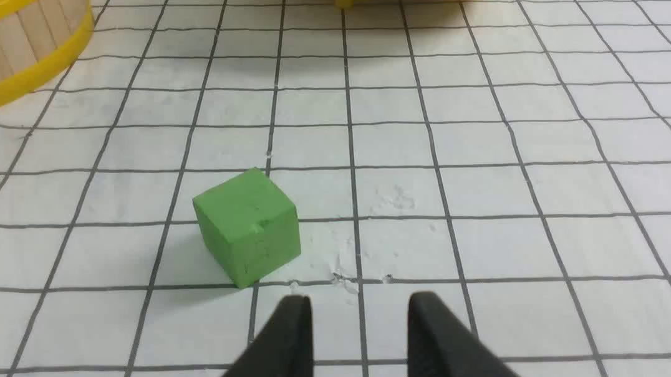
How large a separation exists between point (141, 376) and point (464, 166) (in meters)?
0.196

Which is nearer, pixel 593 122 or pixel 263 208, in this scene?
pixel 263 208

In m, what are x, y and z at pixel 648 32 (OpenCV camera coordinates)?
(0.233, -0.117, 0.425)

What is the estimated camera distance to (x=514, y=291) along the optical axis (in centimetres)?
25.8

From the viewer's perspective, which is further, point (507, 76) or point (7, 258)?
point (507, 76)

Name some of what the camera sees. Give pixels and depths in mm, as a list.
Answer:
- green cube (247,225): 241 mm
- basket (6,42): 347 mm

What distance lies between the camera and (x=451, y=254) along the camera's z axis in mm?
273

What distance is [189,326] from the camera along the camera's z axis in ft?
0.808

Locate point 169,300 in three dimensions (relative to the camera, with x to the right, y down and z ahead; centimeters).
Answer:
(-7.5, 5.1, 25.6)

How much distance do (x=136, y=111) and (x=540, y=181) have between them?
24.7cm

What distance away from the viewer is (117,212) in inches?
11.63

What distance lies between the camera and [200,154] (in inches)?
12.94

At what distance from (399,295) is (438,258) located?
30mm

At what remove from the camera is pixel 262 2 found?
463 mm

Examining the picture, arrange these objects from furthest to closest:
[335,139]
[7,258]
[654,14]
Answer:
[654,14] > [335,139] > [7,258]

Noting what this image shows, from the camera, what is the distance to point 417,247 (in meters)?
0.277

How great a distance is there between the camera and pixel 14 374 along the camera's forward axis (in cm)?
23.1

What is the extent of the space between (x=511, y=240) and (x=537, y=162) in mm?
64
